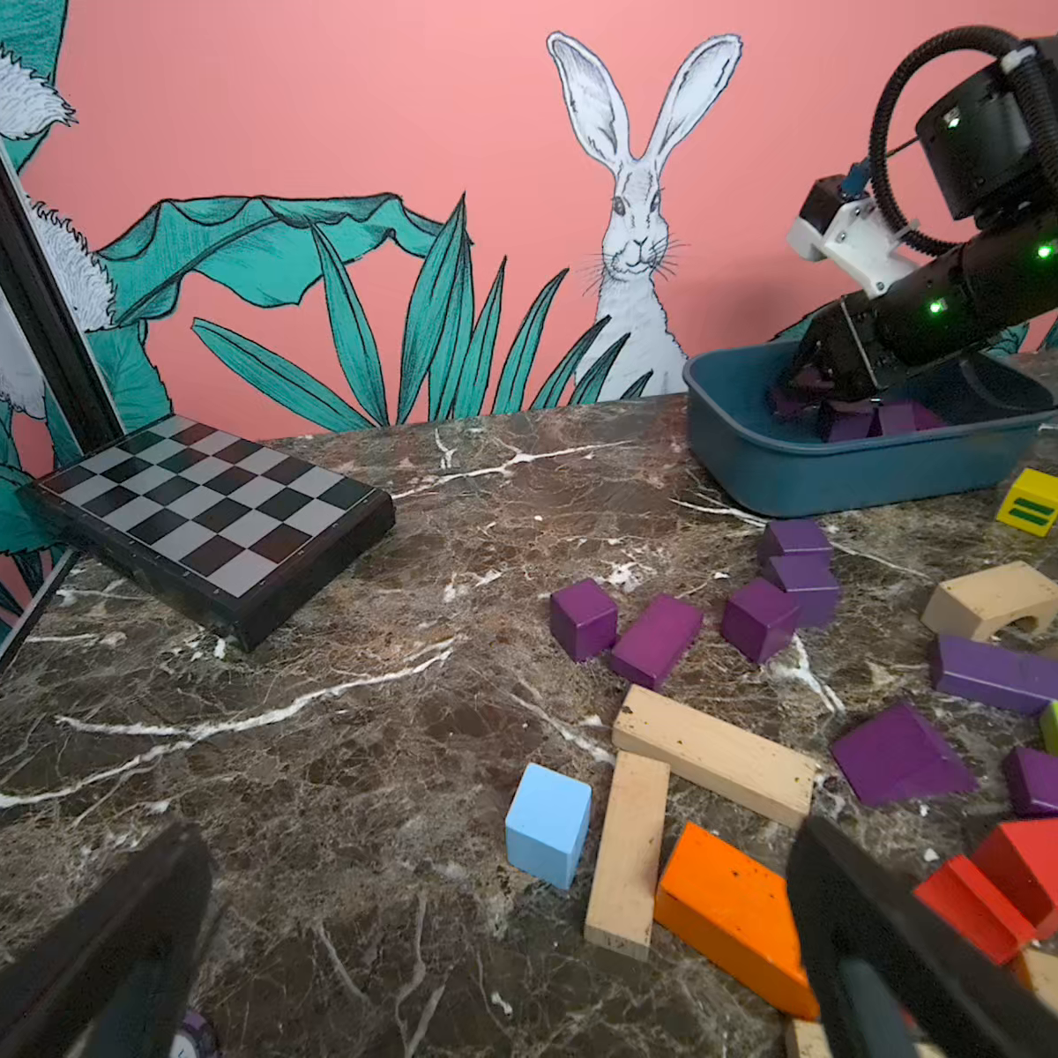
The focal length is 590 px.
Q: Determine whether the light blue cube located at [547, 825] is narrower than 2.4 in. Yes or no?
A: Yes.
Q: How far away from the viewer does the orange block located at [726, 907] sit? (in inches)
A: About 8.5 in.
